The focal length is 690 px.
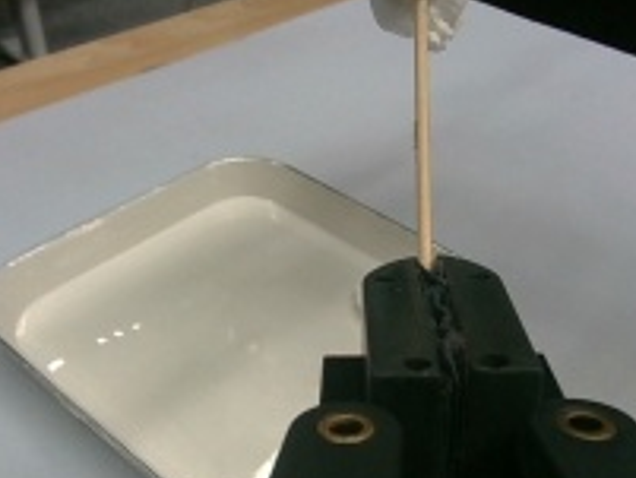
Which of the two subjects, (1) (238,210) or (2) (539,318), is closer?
(2) (539,318)

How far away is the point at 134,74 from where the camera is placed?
0.479 metres

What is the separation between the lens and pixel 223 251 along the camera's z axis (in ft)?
0.999

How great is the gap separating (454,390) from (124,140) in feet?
1.070

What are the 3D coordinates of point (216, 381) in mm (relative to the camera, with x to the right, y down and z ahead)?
(-36, 51, 247)

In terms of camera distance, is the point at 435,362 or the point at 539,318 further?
the point at 539,318

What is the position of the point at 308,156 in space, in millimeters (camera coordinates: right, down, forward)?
(-4, -43, 373)

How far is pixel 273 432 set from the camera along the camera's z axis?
0.754 feet

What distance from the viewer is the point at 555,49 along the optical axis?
0.509 metres

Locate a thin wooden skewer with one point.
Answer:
[422, 134]

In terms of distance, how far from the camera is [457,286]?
0.097 metres

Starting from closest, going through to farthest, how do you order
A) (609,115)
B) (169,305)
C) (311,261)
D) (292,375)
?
1. (292,375)
2. (169,305)
3. (311,261)
4. (609,115)

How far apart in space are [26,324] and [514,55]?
379 mm

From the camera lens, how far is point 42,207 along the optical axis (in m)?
0.325

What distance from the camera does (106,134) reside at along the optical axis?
380 millimetres

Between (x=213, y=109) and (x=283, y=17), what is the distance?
7.55 inches

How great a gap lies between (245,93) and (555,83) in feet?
0.681

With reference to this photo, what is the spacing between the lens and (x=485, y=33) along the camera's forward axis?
52.5 centimetres
